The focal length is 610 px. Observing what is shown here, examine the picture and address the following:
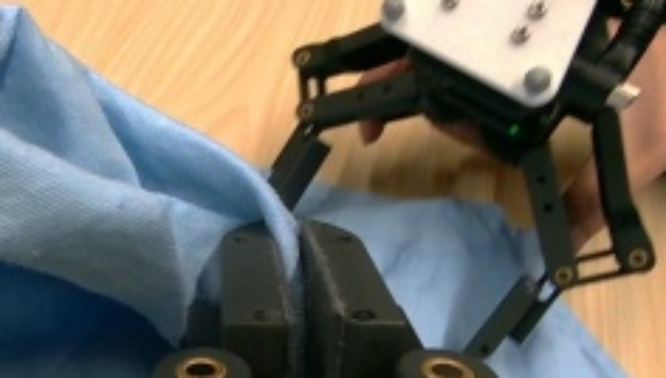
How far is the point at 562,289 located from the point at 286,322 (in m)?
0.168

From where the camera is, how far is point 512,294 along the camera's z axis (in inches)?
8.81

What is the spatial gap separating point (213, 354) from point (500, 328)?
0.171 meters

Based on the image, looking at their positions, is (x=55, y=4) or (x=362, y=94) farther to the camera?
(x=55, y=4)

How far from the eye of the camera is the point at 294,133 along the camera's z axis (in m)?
0.261

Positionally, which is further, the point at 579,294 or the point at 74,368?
the point at 579,294

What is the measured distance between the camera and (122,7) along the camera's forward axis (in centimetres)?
37.7

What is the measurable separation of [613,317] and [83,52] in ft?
0.974

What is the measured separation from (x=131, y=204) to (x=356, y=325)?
0.044 metres

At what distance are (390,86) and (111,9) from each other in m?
0.216

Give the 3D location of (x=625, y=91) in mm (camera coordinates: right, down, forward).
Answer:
(87, -29, 204)

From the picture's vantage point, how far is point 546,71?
0.565ft

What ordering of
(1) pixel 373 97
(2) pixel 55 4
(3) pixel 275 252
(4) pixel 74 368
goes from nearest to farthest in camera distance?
1. (3) pixel 275 252
2. (4) pixel 74 368
3. (1) pixel 373 97
4. (2) pixel 55 4

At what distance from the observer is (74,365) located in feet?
0.585

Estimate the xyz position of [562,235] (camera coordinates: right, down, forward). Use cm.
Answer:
(7.6, 1.6, 22.1)

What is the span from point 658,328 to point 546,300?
86 mm

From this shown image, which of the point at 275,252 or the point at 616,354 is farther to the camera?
the point at 616,354

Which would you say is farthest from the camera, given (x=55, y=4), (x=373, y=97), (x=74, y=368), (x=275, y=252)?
(x=55, y=4)

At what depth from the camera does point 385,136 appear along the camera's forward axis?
0.335 metres

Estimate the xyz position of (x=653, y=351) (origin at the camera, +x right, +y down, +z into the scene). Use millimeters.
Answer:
(130, 67, 270)

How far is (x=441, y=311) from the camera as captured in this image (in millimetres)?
249

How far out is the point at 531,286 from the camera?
22.5 centimetres

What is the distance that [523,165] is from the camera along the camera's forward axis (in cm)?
22.8
